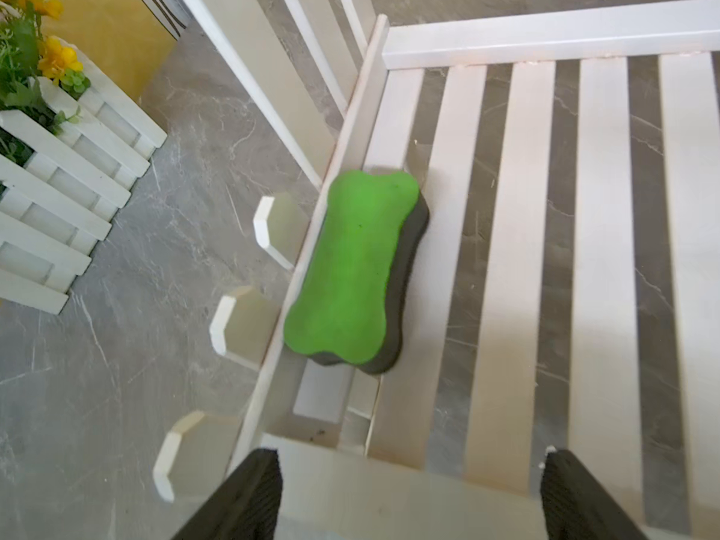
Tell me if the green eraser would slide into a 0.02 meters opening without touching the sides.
Nope.
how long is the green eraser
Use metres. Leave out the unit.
0.069
